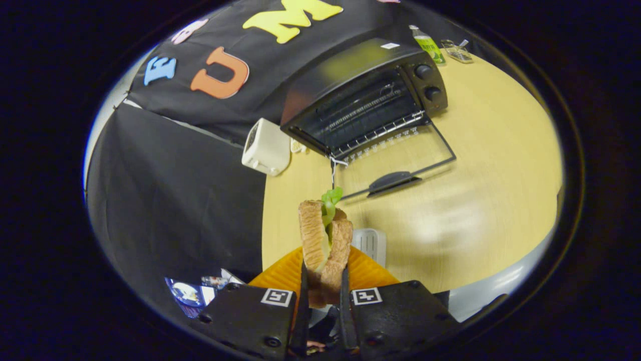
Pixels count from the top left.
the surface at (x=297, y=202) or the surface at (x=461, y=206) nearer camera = surface at (x=461, y=206)
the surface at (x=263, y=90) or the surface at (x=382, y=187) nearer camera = surface at (x=382, y=187)
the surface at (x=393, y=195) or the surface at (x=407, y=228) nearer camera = surface at (x=407, y=228)
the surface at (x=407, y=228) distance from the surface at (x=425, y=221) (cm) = 3.6
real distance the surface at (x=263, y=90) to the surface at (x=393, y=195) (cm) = 74.9
